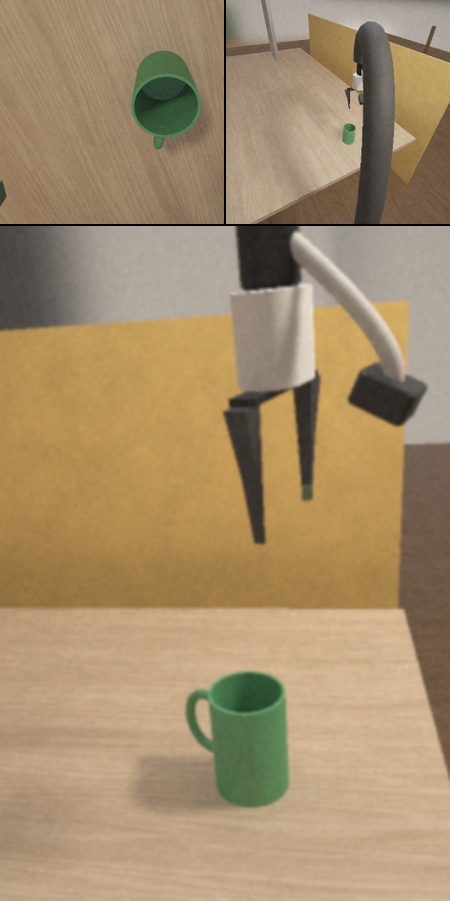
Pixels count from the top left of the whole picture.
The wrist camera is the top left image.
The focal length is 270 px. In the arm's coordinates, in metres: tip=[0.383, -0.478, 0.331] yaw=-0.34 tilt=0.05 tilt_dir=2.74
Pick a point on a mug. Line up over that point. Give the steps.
Mug: pixel (165, 96)
Where the gripper would land: (141, 53)
Error right in the image ≈ 0.033 m
Error up in the image ≈ -0.058 m
Image right, in the arm's axes = (cos(yaw), sin(yaw)) = (cos(-0.34), sin(-0.34)) = (0.943, -0.333)
Image up, in the arm's axes = (-sin(yaw), cos(yaw)) = (0.333, 0.943)
Move = error right × image right + error up × image up = 0.033 × (0.943, -0.333) + (-0.058) × (0.333, 0.943) = (0.012, -0.066) m
Goal = tip + move = (0.383, -0.478) + (0.012, -0.066) = (0.395, -0.544) m
Length of the move = √(0.012² + (-0.066)²) = 0.067 m
Already lined up (within 0.02 m)? 0.067 ≥ 0.02, so no
